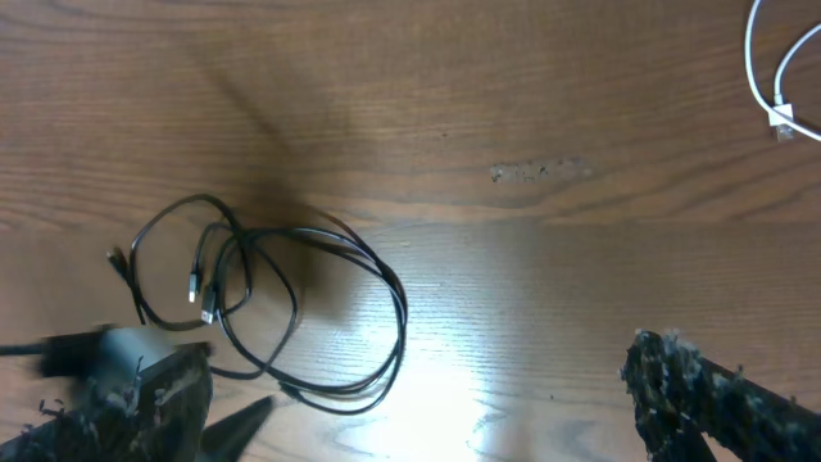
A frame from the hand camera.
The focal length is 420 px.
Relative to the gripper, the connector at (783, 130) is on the right.
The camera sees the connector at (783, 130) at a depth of 30.9 cm.
